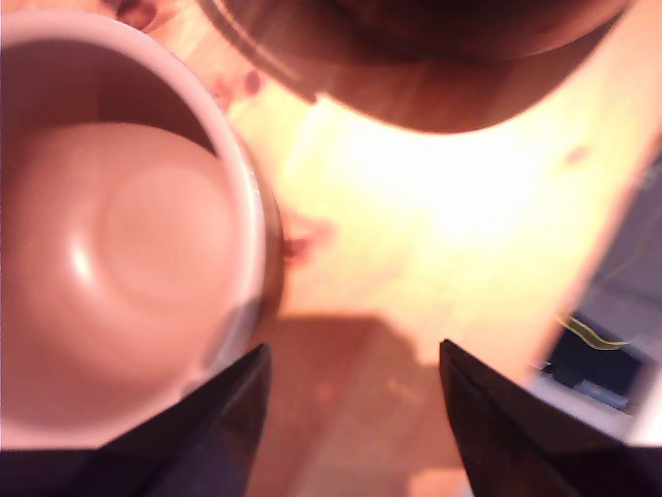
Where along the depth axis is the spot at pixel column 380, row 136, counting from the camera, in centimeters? 26.3 cm.
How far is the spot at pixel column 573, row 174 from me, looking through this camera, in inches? 9.7 in.
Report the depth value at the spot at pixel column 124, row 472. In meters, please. 0.064 m.
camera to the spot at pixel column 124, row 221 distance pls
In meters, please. 0.254 m.
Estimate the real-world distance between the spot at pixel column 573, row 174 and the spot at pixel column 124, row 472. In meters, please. 0.249 m.
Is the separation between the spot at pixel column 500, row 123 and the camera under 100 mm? Nope.
